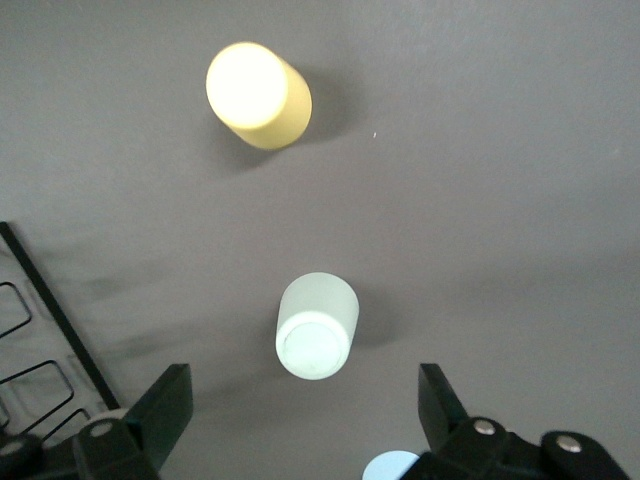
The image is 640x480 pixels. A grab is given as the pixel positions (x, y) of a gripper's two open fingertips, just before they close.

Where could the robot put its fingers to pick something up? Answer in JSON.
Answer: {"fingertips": [[267, 318], [362, 331]]}

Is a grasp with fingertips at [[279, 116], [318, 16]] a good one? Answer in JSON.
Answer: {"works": false, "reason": "finger_hits_object"}

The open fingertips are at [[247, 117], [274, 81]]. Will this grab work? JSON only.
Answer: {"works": false, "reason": "too_narrow"}

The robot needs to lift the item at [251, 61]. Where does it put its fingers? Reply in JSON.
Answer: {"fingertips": [[225, 139], [297, 58]]}

